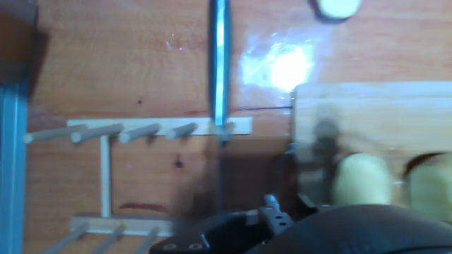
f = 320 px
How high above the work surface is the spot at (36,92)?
~0.0 cm
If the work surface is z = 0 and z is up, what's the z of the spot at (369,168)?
~1.5 cm
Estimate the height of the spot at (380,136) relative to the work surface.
~1.5 cm
